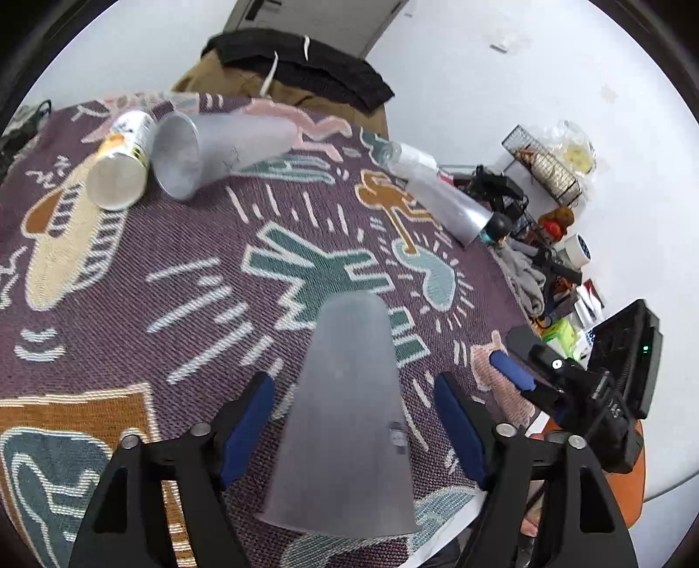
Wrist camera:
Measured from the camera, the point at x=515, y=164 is 72.5 cm away.
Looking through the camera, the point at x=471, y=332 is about 32.4 cm away.
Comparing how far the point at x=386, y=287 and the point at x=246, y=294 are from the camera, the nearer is the point at x=246, y=294.
